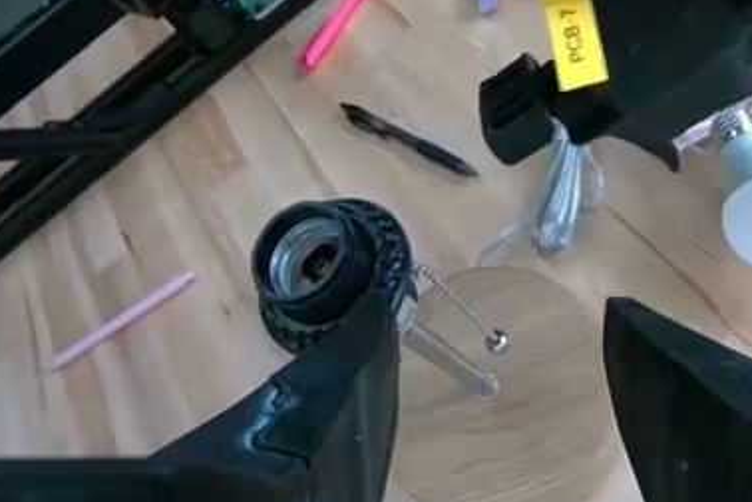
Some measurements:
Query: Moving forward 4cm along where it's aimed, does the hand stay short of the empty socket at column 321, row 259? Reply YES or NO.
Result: YES.
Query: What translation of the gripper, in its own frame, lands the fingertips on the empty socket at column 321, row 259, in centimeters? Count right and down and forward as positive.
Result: [-4.5, 2.1, 7.1]
